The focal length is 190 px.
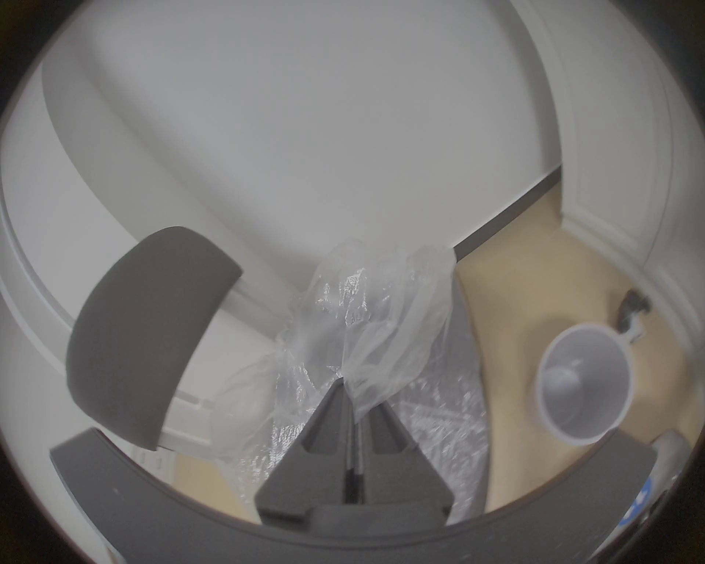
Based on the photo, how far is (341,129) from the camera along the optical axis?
1.396 feet

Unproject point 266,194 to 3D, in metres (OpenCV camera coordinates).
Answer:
(-0.244, -0.255, 0.486)

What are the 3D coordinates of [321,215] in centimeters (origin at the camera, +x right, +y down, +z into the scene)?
(-9.5, -20.8, 56.1)

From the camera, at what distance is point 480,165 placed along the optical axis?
540 millimetres

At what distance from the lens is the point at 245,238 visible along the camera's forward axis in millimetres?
543

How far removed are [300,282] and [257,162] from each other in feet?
1.363

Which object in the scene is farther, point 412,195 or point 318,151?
point 412,195

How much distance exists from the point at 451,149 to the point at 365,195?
1.090 feet

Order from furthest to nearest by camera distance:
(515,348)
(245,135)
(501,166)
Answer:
(501,166) → (515,348) → (245,135)

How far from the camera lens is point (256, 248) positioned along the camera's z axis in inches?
22.49

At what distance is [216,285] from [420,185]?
0.631m

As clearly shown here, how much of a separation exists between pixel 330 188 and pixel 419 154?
29.6 cm

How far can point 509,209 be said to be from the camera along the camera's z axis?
26.49 inches

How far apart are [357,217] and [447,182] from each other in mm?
341

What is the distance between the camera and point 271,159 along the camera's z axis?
17.10 inches

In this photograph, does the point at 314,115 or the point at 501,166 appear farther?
the point at 501,166

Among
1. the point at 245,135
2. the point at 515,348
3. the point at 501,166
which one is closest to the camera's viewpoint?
the point at 245,135

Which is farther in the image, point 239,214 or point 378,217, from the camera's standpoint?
point 378,217

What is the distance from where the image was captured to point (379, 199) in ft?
1.859

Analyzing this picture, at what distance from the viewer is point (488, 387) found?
1.477ft

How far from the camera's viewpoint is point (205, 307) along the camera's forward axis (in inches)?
11.61

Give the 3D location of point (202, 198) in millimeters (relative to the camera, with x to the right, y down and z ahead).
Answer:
(-437, -247, 437)

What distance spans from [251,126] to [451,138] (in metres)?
0.591
